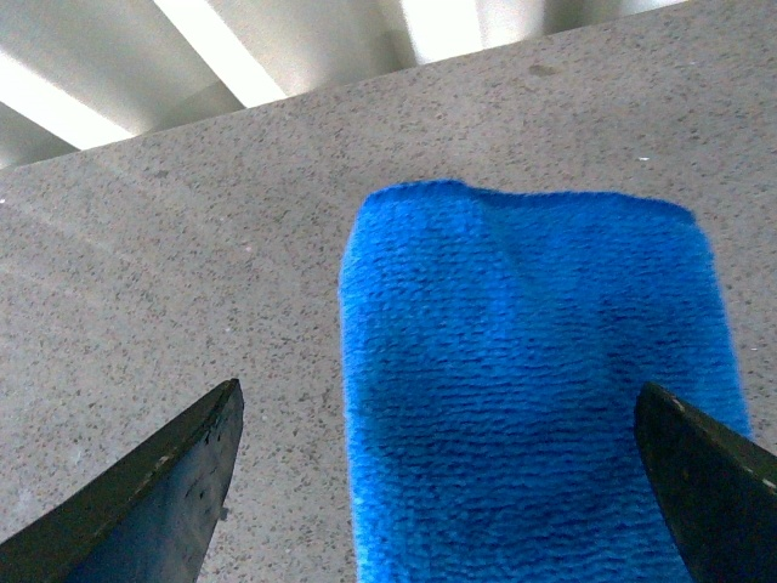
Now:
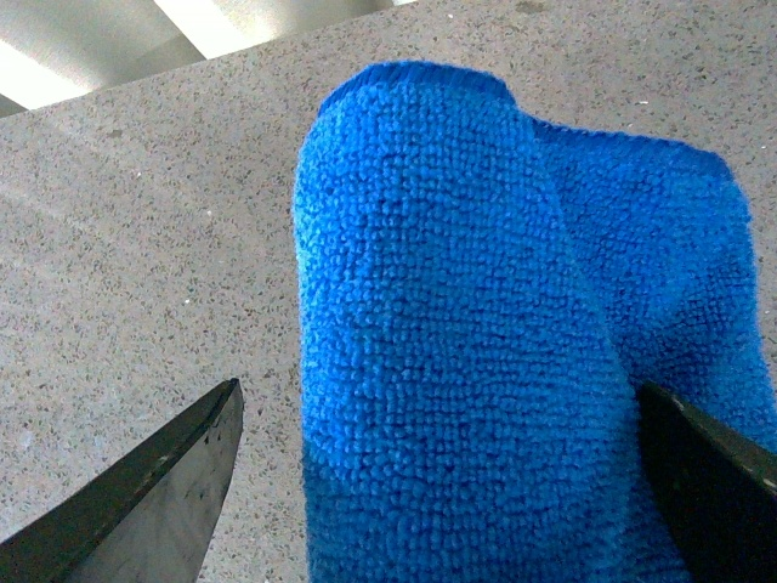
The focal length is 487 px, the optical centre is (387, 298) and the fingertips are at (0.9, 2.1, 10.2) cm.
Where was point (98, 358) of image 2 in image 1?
[144, 380]
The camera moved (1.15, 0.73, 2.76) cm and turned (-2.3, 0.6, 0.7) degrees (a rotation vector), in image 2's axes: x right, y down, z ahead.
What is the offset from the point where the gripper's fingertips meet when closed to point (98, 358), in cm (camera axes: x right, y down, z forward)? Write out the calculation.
Match in image 1: (144, 380)
Lens distortion: small
With the camera's turn undone = (144, 380) rotated by (2.3, -0.6, -0.7) degrees = (140, 363)
Parallax in x = 140 − 98 = 42 px
Pixels from centre = 140 − 387 = -247 px
Depth = (focal length × move right − pixels from centre × move ahead) ÷ parallax = (487 × 1.15 − (-247) × 2.76) ÷ 42 = (560.05 − (-681.72)) ÷ 42 = 1241.77 ÷ 42 = 29.6 cm
Right of the camera ≈ -17.8 cm
Down from the camera ≈ 3.7 cm
Offset = (right, down, depth) − fingertips = (-17.8, 3.7, 29.6) − (0.9, 2.1, 10.2) = (-18.7, 1.6, 19.4) cm
Is that point where the fingertips would close? no
